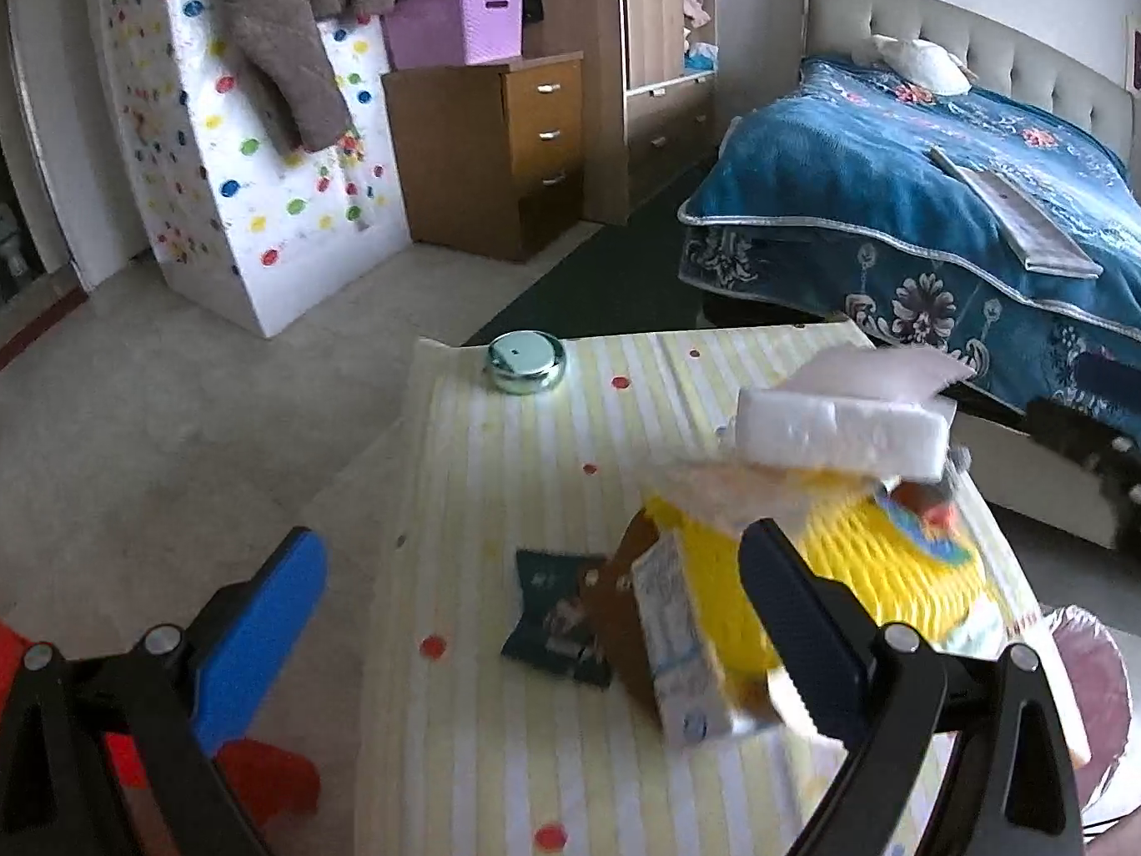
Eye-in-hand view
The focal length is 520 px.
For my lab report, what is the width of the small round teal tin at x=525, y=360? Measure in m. 0.069 m
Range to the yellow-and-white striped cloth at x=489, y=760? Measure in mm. Roughly 215 mm.
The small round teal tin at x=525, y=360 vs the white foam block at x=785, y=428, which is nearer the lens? The white foam block.
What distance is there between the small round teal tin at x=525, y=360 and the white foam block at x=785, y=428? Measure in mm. I get 254 mm.
